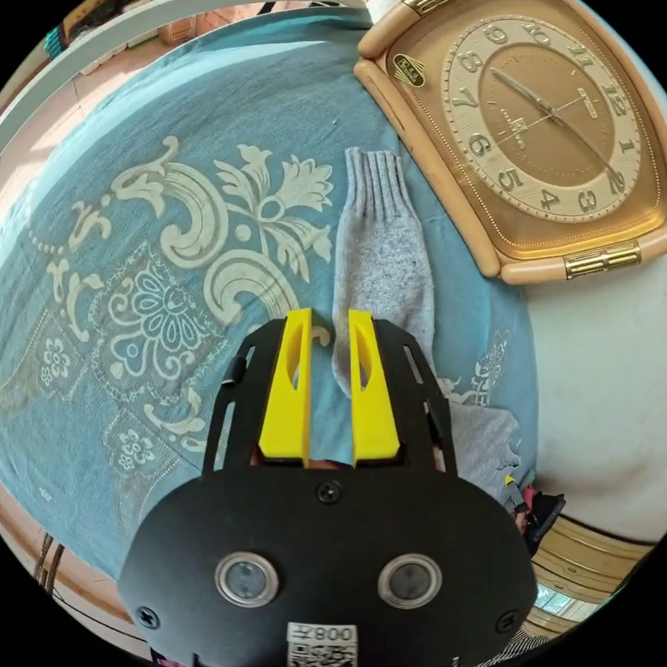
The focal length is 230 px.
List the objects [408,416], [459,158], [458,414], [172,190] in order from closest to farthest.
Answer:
[408,416] → [172,190] → [459,158] → [458,414]

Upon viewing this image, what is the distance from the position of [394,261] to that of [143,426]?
0.917 ft

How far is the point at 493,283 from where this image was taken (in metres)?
0.294

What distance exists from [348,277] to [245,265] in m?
0.087

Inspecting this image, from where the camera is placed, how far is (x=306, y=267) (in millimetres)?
186

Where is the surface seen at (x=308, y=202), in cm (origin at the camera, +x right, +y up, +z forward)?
(-2.1, 11.3, 17.8)

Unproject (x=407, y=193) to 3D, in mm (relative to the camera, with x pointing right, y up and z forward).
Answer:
(83, 154, 215)

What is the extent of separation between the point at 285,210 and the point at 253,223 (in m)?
0.029

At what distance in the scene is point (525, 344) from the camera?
0.370 m

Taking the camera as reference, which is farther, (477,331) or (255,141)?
(477,331)

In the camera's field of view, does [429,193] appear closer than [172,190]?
No

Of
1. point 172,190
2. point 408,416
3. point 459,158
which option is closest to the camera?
point 408,416

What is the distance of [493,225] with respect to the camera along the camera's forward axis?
0.228 metres

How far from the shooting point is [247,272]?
16.8 centimetres

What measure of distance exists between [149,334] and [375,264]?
0.674 feet

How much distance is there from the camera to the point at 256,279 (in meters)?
0.172

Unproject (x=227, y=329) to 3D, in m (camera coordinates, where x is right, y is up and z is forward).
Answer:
(-0.083, 0.003, 0.168)

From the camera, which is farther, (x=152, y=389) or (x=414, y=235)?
(x=414, y=235)

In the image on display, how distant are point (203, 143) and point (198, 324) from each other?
0.157 m

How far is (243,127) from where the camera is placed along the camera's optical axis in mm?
141

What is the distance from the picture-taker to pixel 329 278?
195mm

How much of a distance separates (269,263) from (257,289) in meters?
0.024

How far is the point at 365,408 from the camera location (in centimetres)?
7.6
